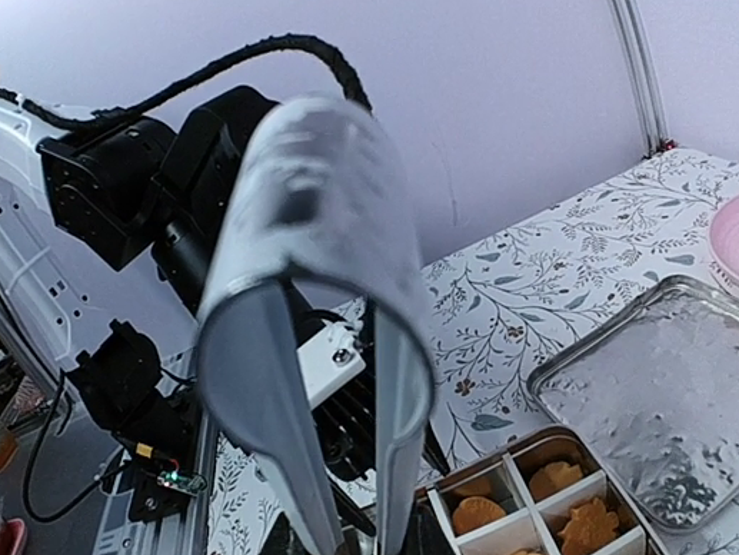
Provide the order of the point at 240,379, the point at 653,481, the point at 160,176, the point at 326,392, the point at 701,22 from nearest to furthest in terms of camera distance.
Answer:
1. the point at 240,379
2. the point at 326,392
3. the point at 160,176
4. the point at 653,481
5. the point at 701,22

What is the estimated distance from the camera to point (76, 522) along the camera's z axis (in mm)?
416

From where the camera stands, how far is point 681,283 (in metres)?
0.377

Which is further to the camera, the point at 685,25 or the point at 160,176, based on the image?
the point at 685,25

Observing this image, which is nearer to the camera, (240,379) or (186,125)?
(240,379)

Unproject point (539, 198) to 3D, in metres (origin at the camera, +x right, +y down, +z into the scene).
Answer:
(0.249, -0.115, 0.677)

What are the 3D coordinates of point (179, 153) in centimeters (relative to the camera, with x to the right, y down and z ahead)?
(-8.9, -5.8, 21.2)

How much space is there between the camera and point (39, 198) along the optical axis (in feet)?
0.824

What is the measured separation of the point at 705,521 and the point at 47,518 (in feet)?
2.047

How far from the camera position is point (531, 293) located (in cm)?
47.1

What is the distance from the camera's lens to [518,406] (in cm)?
35.6

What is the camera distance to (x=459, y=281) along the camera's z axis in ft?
1.790

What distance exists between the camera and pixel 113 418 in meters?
0.405

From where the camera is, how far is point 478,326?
0.464 meters

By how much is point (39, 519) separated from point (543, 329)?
600 millimetres

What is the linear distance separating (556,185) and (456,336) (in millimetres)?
343

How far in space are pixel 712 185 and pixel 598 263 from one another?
20.7 centimetres

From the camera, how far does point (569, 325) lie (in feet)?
1.339

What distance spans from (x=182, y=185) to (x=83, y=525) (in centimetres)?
42.0

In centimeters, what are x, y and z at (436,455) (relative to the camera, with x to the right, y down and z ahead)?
(3.9, 10.1, 26.2)

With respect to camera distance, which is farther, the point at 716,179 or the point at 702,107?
the point at 702,107

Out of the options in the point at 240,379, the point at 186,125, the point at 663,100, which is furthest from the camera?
the point at 663,100

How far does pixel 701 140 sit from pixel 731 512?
557mm
